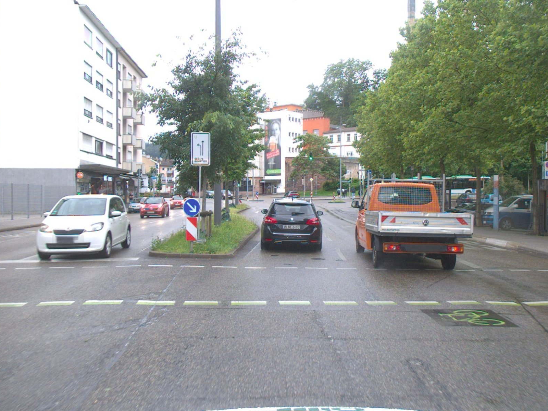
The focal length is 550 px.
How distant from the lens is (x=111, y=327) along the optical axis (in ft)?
21.9

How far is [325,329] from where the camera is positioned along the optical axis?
6726 mm

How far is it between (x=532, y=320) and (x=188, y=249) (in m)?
8.68

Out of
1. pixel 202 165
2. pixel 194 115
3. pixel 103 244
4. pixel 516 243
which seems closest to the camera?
pixel 103 244

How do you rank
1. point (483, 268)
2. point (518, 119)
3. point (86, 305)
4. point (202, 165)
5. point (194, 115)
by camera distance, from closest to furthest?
point (86, 305)
point (483, 268)
point (202, 165)
point (194, 115)
point (518, 119)

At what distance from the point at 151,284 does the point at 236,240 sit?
20.8 feet

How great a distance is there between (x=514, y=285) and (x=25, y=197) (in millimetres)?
32301

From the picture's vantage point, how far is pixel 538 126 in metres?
18.0

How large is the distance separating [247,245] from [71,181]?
32.4 m

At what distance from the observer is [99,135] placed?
51843mm

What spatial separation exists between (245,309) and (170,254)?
5.90 m

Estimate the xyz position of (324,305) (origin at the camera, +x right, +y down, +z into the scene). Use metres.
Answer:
(0.74, 1.39, 8.04)

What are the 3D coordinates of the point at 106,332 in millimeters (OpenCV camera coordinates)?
(-1891, 1367, 6326)

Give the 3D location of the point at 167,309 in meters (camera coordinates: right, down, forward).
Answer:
(-1.48, 1.39, 7.77)

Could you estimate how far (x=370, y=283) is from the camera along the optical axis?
10.1 meters

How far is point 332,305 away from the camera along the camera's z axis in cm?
808

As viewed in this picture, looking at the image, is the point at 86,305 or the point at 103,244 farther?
the point at 103,244

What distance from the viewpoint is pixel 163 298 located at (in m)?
8.45

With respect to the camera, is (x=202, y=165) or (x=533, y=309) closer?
(x=533, y=309)

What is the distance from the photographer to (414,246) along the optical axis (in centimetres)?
1127

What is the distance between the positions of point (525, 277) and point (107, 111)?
4912cm

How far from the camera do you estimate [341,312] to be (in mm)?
7619

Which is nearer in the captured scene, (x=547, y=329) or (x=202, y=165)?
(x=547, y=329)
